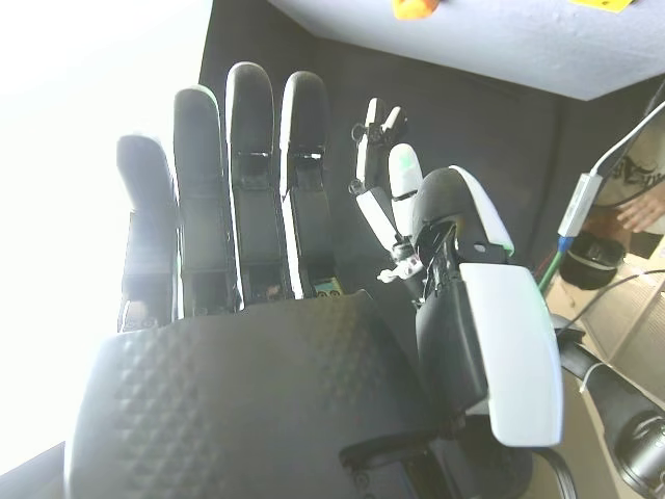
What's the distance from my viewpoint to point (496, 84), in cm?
70.4 cm.

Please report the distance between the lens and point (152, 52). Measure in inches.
17.1 in.

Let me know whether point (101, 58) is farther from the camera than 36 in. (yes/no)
No.

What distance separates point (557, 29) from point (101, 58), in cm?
55.4 cm.

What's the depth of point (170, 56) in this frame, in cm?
45.2 cm.

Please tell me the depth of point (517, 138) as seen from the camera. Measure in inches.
29.2 in.

